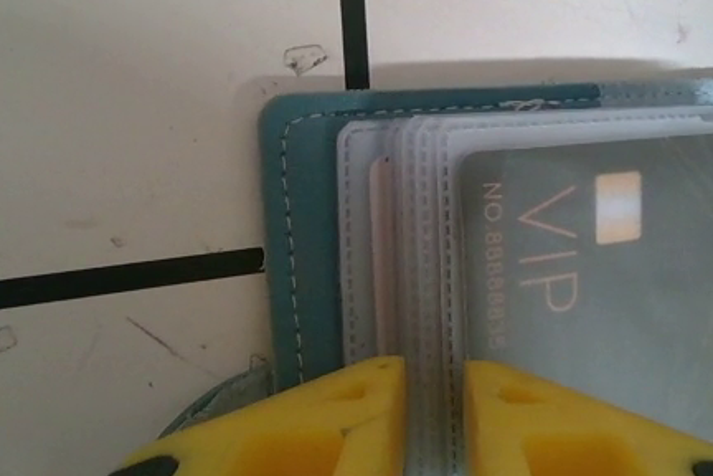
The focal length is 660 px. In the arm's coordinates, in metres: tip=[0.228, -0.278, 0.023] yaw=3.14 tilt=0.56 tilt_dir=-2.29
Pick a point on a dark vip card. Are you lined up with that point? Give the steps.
Dark vip card: pixel (611, 281)
Where the gripper would land: (433, 388)
Error right in the picture ≈ 0.029 m
Error up in the picture ≈ 0.013 m
Picture right, in the arm's axes = (cos(yaw), sin(yaw)) = (cos(3.14), sin(3.14)) = (-1.000, 0.002)
Picture up, in the arm's axes = (-sin(yaw), cos(yaw)) = (-0.002, -1.000)
Move = error right × picture right + error up × picture up = 0.029 × (-1.000, 0.002) + 0.013 × (-0.002, -1.000) = (-0.029, -0.013) m
Goal = tip + move = (0.228, -0.278) + (-0.029, -0.013) = (0.199, -0.291) m
Distance to move = √((-0.029)² + (-0.013)²) = 0.032 m
Lined up (within 0.02 m)? 0.032 ≥ 0.02, so no
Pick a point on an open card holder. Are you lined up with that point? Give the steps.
Open card holder: pixel (301, 232)
Where the gripper would land: (433, 388)
Error right in the picture ≈ -0.016 m
Error up in the picture ≈ 0.022 m
Picture right, in the arm's axes = (cos(yaw), sin(yaw)) = (cos(3.14), sin(3.14)) = (-1.000, 0.002)
Picture up, in the arm's axes = (-sin(yaw), cos(yaw)) = (-0.002, -1.000)
Move = error right × picture right + error up × picture up = -0.016 × (-1.000, 0.002) + 0.022 × (-0.002, -1.000) = (0.016, -0.022) m
Goal = tip + move = (0.228, -0.278) + (0.016, -0.022) = (0.244, -0.300) m
Distance to move = √(0.016² + (-0.022)²) = 0.027 m
Lined up (within 0.02 m)? 0.027 ≥ 0.02, so no
